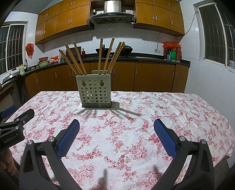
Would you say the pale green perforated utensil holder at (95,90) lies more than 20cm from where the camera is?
Yes.

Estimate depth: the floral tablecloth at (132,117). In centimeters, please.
Approximately 32.0cm.

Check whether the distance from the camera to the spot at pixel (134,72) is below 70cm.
No.

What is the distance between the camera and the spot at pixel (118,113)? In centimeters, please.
Approximately 34.2cm.

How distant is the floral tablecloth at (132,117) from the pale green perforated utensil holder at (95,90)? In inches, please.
Approximately 6.7in.

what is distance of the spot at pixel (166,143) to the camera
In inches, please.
Approximately 2.9in.

